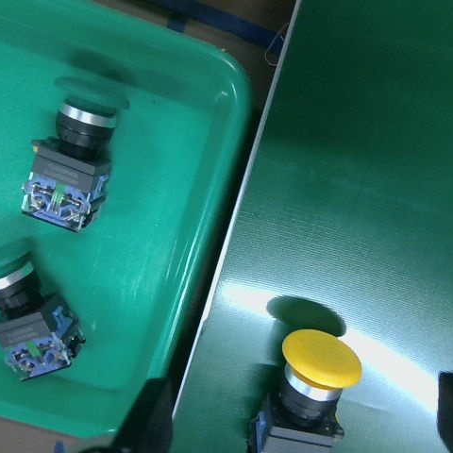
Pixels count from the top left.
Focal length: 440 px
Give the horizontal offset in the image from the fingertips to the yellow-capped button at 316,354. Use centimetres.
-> right 1.0 centimetres
